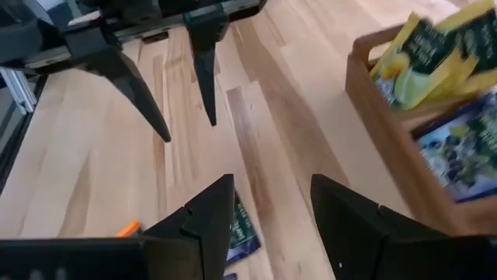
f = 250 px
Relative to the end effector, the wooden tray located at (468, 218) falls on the right.
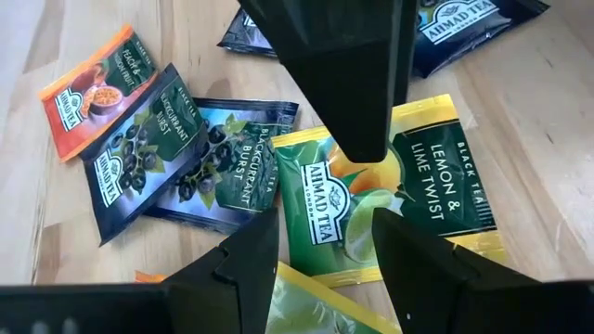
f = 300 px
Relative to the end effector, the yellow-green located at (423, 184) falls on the right.
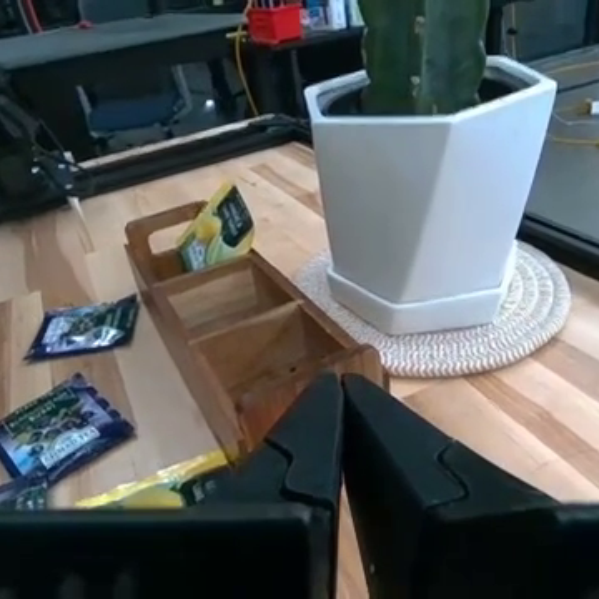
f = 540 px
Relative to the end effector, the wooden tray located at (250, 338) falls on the left.
